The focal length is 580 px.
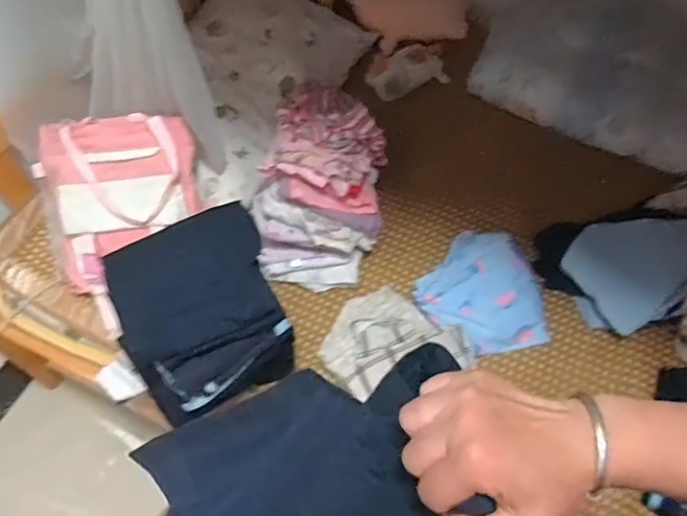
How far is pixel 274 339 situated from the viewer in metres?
0.842

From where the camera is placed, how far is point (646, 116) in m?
1.193

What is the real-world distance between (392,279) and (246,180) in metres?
0.341

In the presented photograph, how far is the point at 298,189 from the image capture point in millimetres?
992

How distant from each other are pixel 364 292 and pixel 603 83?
66.6cm

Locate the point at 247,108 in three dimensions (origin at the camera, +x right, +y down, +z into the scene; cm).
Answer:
(-18.8, -29.5, 114.4)

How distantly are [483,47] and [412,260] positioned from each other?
577 millimetres

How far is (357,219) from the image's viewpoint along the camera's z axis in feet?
3.432

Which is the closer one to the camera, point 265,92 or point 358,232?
point 358,232

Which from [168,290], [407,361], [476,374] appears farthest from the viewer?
[168,290]

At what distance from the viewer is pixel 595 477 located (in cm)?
32.9

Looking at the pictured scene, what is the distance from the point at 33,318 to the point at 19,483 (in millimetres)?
510

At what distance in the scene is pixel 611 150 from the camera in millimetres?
1296

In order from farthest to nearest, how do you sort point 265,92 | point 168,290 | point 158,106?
point 265,92, point 158,106, point 168,290

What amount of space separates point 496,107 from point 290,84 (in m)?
0.515

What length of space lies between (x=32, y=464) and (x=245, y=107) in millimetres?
962

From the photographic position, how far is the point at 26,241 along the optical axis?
3.655 ft

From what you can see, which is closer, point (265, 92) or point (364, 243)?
point (364, 243)

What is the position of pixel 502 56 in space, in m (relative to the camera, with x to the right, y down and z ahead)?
(0.368, -0.465, 1.345)

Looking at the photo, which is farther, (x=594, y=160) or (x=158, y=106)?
(x=594, y=160)

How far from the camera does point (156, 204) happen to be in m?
1.002

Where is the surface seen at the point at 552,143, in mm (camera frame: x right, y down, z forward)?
(496, -271, 1378)

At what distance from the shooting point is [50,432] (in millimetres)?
1371
